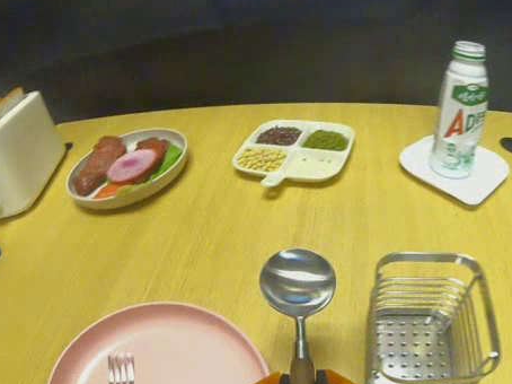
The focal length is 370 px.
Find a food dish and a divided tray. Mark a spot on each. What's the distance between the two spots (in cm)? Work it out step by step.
Food dish: pixel (126, 168), depth ≈ 49.9 cm
Divided tray: pixel (294, 150), depth ≈ 53.2 cm
Difference across the image ≈ 25.1 cm
Depth difference = 53.2 − 49.9 = 3.3 cm
Total distance = √(difference across the image² + depth difference²) = √(25.1² + 3.3²) = 25.3 cm
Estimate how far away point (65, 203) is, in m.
0.495
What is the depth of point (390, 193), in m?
0.459
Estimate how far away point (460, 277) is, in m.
0.330
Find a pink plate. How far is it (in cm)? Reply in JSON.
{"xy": [190, 352], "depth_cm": 29.3}
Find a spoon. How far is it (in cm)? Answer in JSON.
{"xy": [298, 307], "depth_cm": 17.7}
